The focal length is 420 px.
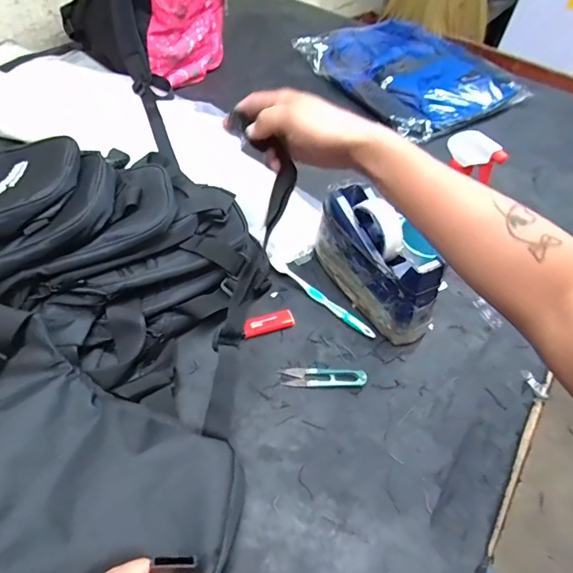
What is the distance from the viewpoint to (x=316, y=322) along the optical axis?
562mm

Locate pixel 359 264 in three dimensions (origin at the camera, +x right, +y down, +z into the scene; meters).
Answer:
(0.094, -0.029, 0.544)

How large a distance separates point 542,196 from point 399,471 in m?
0.609

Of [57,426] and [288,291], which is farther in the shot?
[288,291]

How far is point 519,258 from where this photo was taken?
31.2cm

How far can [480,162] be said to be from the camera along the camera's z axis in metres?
0.529

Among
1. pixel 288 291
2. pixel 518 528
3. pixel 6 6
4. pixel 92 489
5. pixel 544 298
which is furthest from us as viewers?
pixel 518 528

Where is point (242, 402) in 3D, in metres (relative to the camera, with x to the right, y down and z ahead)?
(-0.050, 0.133, 0.480)

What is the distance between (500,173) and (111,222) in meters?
0.716

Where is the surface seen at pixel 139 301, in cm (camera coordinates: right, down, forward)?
(-17.1, 1.7, 49.0)

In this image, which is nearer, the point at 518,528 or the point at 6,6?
the point at 6,6

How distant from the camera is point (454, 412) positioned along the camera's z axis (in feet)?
1.605

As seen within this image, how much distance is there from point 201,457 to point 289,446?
0.111m

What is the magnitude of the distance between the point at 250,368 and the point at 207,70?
0.782 m

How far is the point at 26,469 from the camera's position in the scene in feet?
1.181

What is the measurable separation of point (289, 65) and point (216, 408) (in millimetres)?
909

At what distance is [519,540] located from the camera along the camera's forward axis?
115.0 centimetres

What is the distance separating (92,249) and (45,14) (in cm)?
86.3

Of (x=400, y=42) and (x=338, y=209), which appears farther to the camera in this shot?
(x=400, y=42)

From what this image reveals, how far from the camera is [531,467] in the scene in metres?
1.216

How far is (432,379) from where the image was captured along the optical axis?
0.516 m

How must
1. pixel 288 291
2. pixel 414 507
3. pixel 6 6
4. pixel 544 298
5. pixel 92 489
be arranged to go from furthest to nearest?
pixel 6 6, pixel 288 291, pixel 414 507, pixel 92 489, pixel 544 298

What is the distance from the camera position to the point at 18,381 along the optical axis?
402 mm
